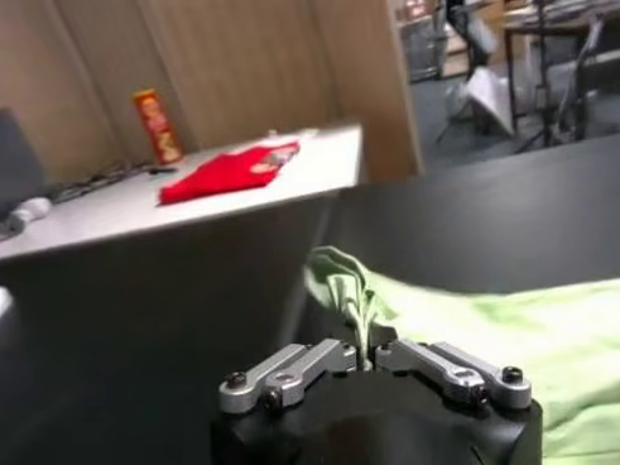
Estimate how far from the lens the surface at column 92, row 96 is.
1662 mm

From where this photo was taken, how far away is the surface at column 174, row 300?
499 mm

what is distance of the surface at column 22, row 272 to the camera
753 mm

